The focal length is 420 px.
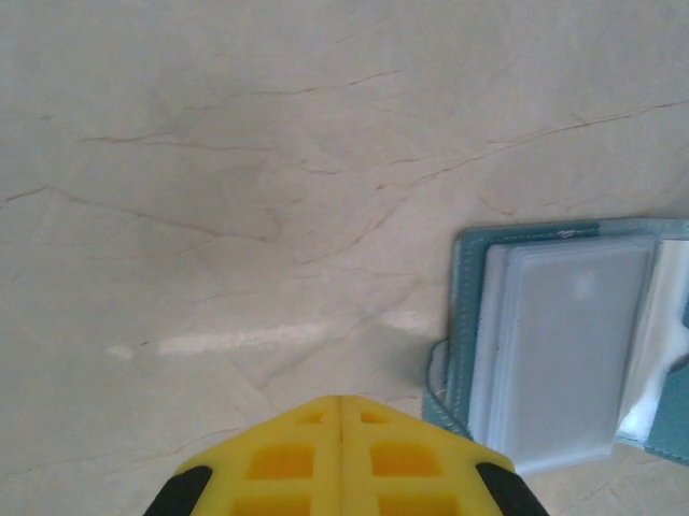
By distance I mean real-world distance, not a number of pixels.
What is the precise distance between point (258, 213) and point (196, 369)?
0.05m

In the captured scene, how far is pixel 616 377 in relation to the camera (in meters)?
0.17

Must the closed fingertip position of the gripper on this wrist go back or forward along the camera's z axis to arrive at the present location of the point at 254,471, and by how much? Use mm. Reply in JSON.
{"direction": "back", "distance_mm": 23}

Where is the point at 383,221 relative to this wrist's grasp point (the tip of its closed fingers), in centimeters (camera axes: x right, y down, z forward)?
(1.4, -4.7, 4.3)

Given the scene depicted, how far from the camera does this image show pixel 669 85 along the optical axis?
0.15 meters

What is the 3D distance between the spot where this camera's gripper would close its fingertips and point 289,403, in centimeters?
5.9

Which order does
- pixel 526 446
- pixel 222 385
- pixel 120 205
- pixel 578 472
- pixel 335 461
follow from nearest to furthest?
pixel 335 461, pixel 120 205, pixel 222 385, pixel 526 446, pixel 578 472

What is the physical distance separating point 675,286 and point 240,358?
0.17 m

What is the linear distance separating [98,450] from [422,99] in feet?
0.49

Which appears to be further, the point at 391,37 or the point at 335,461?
the point at 391,37

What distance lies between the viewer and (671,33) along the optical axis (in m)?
0.14

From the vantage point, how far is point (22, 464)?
13.0cm

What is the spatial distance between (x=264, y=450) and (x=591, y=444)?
6.44 inches

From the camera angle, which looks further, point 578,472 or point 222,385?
point 578,472

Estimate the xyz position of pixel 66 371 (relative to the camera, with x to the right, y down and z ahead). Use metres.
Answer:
(-0.081, 0.033, 0.125)

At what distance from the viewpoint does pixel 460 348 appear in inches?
5.98

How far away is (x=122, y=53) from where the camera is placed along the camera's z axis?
0.10 meters

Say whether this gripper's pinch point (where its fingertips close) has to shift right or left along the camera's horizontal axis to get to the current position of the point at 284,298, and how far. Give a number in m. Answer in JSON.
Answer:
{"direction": "left", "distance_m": 0.018}

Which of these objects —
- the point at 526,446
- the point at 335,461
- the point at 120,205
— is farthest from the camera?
the point at 526,446

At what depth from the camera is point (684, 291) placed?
16.4cm

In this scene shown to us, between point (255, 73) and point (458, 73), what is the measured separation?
0.199 feet

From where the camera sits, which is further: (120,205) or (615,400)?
(615,400)

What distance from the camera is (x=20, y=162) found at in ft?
0.35

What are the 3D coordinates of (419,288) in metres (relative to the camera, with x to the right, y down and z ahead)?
(0.028, 0.010, 0.147)

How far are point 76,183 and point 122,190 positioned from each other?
0.036 feet

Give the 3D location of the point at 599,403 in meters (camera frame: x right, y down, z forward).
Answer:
(0.106, 0.059, 0.170)

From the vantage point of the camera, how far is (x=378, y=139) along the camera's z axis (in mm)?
127
